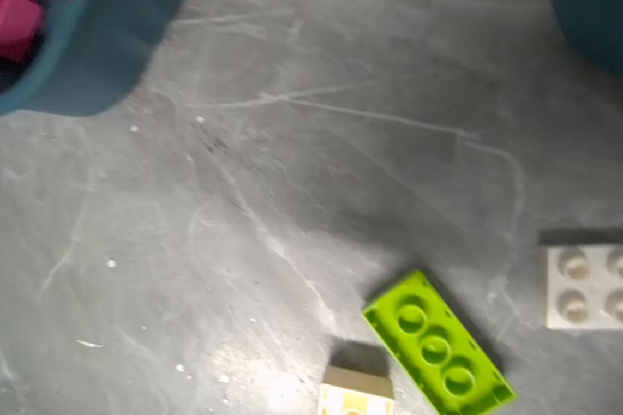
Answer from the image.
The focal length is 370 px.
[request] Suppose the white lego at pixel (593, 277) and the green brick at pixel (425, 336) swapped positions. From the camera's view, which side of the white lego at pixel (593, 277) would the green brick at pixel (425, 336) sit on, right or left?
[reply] right
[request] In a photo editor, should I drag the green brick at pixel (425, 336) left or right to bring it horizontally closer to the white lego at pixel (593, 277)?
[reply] right
